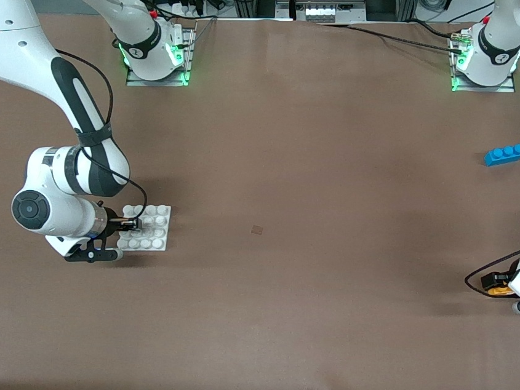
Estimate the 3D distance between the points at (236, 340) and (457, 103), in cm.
94.7
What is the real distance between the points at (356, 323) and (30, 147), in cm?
108.3
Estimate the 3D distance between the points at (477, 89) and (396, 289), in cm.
69.2
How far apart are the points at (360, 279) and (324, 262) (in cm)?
10.7
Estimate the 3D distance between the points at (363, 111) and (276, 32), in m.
0.402
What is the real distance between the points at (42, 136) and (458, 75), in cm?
129.7
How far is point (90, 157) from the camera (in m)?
0.744
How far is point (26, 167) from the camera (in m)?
0.753
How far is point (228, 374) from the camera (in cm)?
99.0
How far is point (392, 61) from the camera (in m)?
1.290
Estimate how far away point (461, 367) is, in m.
0.995
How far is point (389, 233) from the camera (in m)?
1.107
